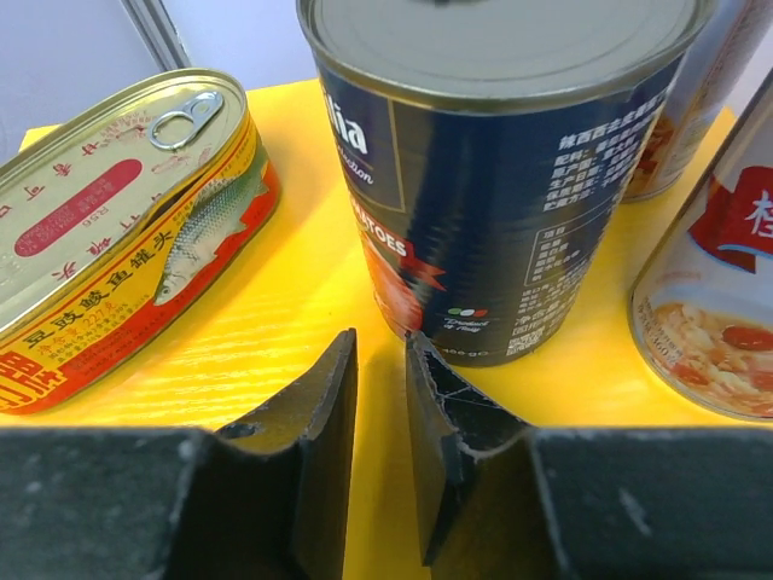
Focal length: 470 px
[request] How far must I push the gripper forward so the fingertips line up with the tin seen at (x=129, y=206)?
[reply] 0.043 m or so.
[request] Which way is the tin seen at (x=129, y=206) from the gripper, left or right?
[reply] For the tin seen at (x=129, y=206), it's left.
